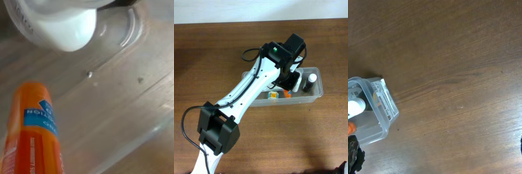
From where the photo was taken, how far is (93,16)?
0.130 m

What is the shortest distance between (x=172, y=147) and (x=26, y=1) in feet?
0.770

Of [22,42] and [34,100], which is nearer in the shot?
[34,100]

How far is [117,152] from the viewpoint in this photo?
0.898 feet

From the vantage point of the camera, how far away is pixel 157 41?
0.855 feet

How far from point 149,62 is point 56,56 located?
0.290 ft

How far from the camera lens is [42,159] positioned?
0.096 m

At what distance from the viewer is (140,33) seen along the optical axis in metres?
0.253

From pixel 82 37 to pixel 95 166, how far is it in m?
0.173

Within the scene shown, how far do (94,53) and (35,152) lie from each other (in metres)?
0.154

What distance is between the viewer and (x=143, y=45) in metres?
0.256

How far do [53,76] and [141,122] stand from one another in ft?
0.332

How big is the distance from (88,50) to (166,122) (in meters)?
0.111

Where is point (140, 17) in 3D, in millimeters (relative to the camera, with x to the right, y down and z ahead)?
(44, -60, 249)

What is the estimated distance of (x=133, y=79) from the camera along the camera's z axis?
0.261m

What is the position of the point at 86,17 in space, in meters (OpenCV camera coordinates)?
(-0.001, -0.031, 0.126)

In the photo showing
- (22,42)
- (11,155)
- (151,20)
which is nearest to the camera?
(11,155)

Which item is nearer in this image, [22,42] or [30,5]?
[30,5]

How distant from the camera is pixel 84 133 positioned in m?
0.257

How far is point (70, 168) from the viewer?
26.0 cm

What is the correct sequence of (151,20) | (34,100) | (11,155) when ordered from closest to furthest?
(11,155), (34,100), (151,20)

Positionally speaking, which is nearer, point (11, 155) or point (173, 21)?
point (11, 155)

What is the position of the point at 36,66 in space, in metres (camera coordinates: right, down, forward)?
(-0.044, -0.017, 0.226)
